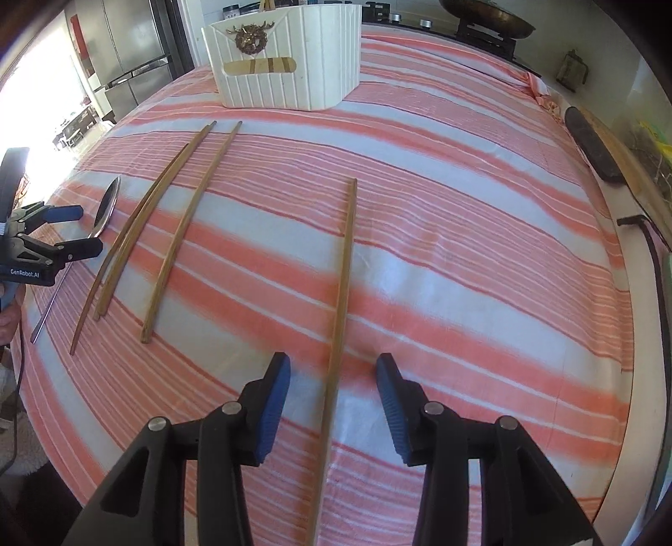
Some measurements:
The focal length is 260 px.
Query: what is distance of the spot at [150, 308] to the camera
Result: 135 millimetres
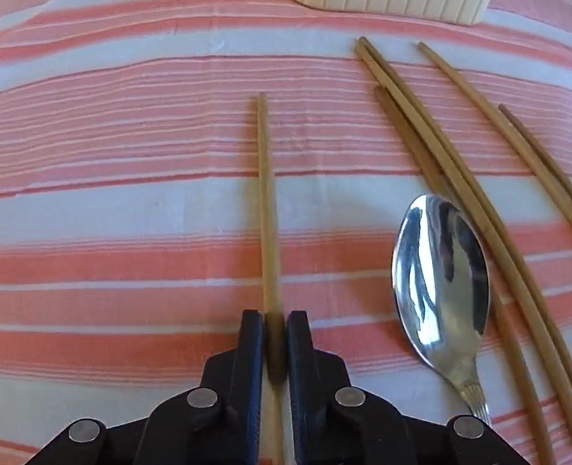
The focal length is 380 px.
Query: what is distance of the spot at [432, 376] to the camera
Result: 122 millimetres
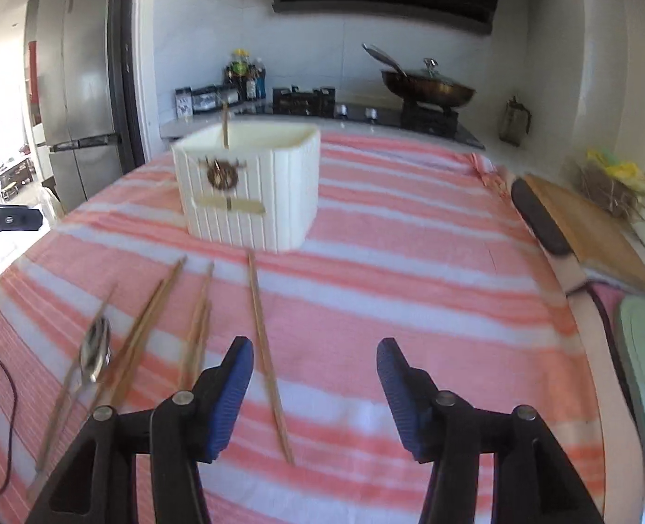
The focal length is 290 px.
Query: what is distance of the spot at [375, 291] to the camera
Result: 292 millimetres
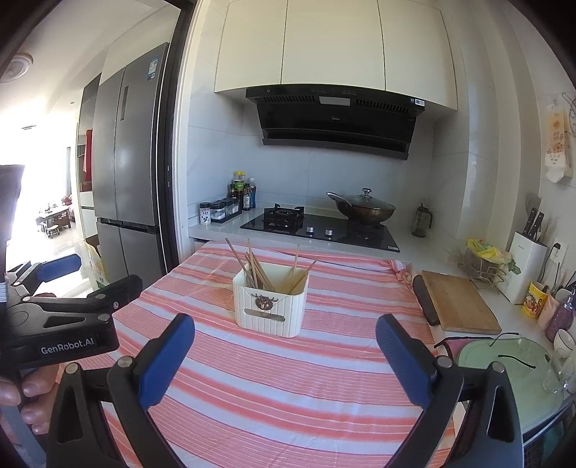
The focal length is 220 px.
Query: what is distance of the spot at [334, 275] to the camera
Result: 780 millimetres
